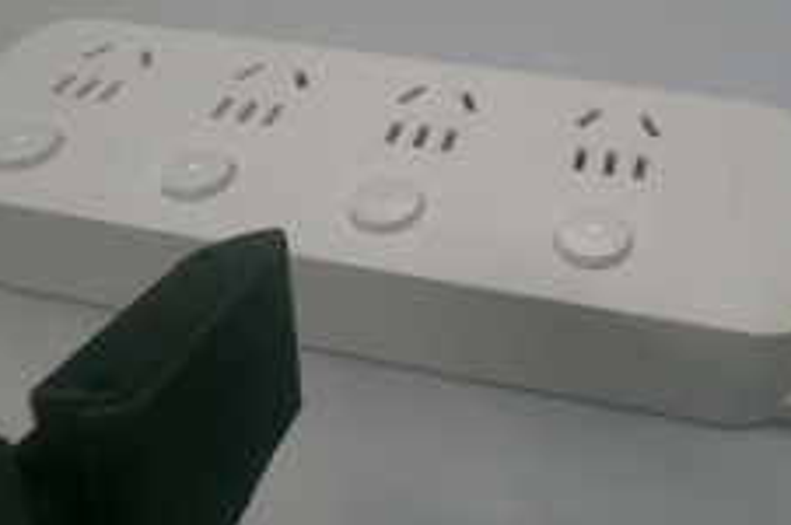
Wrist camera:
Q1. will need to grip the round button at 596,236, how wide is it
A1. Around 0.6in across.

